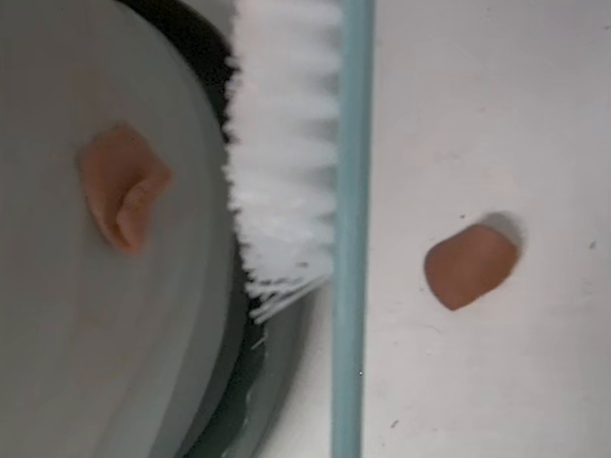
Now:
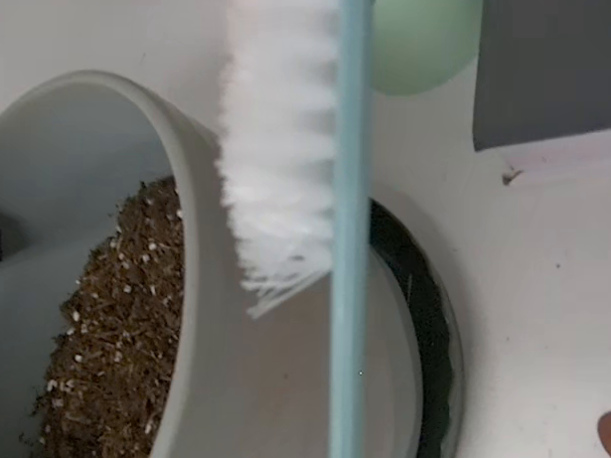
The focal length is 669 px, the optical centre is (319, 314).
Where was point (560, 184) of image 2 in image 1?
out of view
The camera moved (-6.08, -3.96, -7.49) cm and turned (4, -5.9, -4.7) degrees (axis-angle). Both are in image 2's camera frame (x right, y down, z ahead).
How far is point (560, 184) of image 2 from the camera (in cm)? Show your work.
In image 1: out of view, so can't triangulate
Estimated depth: about 30.6 cm
